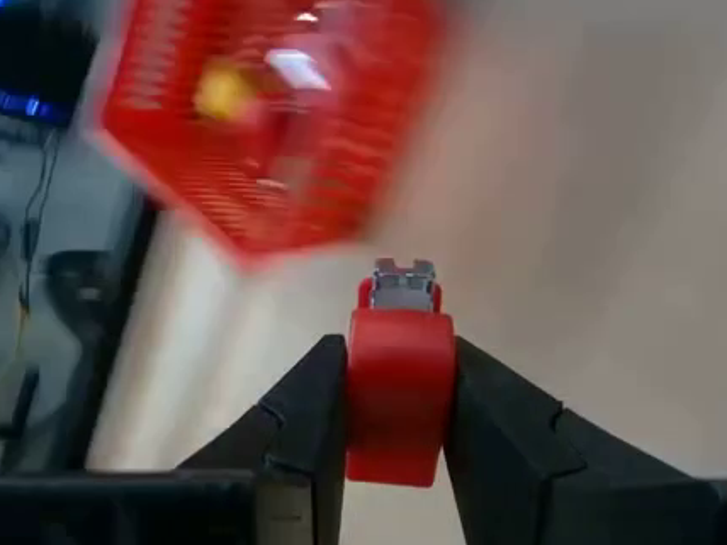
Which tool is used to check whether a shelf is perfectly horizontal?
A spirit level is used to check that.
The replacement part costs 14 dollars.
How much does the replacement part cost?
14 dollars
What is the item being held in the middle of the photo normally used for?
It is normally used for fastening sheets of paper together.
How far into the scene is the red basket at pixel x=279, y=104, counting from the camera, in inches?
9.9 inches
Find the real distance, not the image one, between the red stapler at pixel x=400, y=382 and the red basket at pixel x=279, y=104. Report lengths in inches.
7.6 inches
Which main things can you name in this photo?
red stapler, red basket, black gripper fingers, cables
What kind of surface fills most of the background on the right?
It is a plain, smooth, pale beige surface, like a tabletop.
